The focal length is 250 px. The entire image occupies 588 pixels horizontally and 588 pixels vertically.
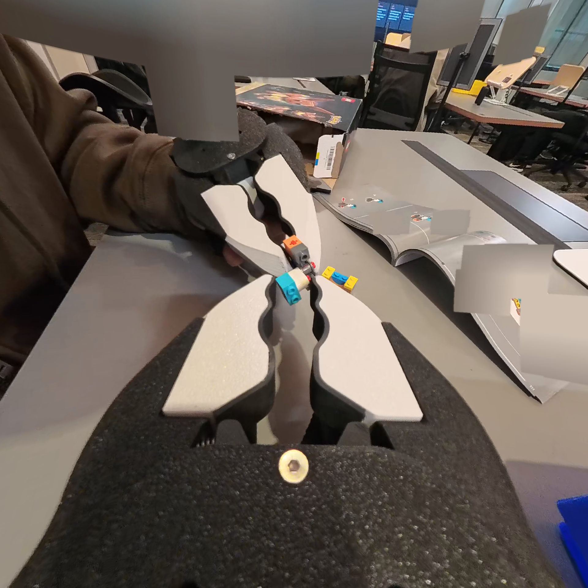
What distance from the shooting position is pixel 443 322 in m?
0.236

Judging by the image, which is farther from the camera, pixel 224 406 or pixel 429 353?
pixel 429 353

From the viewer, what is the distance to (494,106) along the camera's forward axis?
6.857 feet

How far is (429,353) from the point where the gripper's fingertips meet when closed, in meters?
0.147

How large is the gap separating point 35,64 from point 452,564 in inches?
15.96

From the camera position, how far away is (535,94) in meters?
3.298

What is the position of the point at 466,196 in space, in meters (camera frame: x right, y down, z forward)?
(0.308, -0.175, 0.440)

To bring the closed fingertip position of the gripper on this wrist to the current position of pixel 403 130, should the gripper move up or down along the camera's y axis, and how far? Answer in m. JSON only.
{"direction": "up", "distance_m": 1.295}

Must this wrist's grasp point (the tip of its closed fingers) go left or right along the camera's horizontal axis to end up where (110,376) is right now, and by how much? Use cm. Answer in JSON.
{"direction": "left", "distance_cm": 13.0}

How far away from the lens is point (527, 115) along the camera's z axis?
75.94 inches

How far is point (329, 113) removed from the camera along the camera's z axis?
1.468 feet

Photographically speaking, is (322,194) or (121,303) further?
(322,194)

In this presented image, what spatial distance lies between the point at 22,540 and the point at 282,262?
18.8 centimetres

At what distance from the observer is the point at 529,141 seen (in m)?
2.868

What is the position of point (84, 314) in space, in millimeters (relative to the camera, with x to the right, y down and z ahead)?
(-176, 17, 207)

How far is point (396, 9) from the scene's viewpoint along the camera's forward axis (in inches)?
169.89

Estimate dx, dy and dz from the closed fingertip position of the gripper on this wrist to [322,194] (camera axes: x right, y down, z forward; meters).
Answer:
(0.045, -0.149, 0.245)

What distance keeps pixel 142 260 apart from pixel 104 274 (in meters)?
0.035

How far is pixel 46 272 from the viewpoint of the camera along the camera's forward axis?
21.0cm

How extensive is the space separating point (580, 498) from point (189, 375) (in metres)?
0.184

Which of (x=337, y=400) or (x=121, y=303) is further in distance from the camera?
(x=121, y=303)

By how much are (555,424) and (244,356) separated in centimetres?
24.2

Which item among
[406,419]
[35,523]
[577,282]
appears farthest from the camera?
[577,282]

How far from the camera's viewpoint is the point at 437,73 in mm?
1697

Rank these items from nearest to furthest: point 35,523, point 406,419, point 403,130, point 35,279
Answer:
point 406,419 < point 35,523 < point 35,279 < point 403,130

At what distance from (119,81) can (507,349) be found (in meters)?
0.616

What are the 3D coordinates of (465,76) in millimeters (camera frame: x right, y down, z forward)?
(1079, -1371, 1556)
